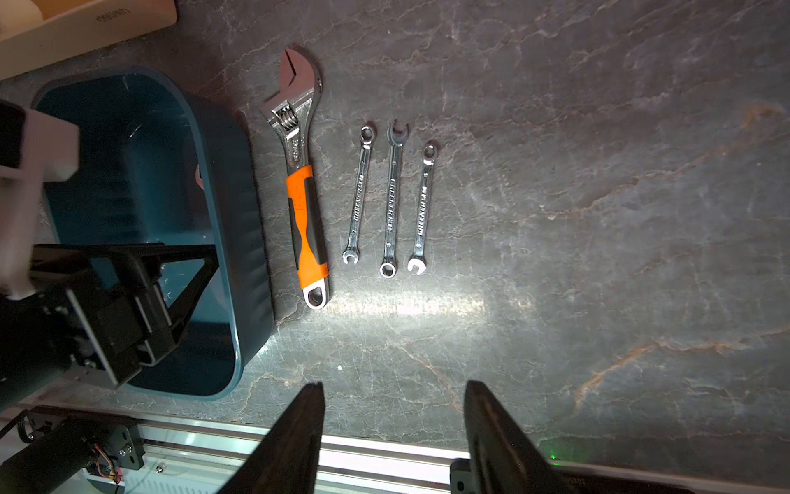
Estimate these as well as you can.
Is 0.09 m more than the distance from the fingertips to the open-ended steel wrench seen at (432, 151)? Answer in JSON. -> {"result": false}
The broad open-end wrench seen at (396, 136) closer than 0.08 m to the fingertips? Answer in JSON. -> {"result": false}
